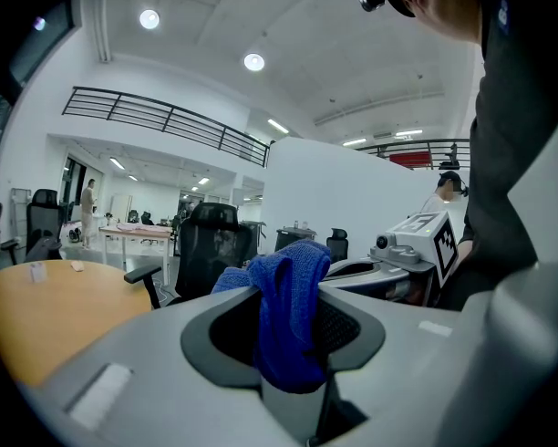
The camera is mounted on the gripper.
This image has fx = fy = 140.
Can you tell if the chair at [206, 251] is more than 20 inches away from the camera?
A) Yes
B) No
A
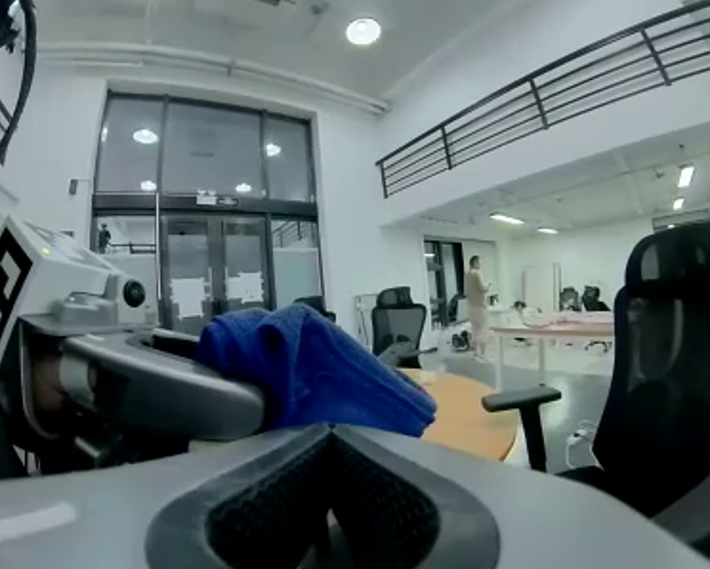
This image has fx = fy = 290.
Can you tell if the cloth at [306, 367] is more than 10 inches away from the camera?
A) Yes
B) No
B
